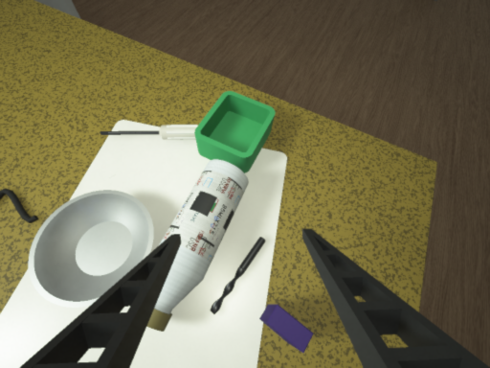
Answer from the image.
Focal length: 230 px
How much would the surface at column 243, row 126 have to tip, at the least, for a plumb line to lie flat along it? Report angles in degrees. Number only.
90
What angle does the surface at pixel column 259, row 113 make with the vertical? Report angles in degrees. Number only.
0
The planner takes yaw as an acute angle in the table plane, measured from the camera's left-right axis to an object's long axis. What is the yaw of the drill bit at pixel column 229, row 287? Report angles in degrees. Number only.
54
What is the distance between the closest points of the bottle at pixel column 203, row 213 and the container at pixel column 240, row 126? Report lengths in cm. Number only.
2.1
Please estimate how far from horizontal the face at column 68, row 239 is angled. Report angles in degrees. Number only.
36
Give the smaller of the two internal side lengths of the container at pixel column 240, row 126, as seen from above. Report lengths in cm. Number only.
6.3
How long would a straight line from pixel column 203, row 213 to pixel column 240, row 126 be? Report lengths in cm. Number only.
15.6
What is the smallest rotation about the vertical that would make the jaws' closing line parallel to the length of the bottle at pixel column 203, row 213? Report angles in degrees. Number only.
65
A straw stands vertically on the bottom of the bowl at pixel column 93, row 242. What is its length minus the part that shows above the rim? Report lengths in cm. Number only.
2.2
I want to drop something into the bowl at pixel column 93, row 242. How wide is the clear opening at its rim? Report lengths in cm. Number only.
10.3
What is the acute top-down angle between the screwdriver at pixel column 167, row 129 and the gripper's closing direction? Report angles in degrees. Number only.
1
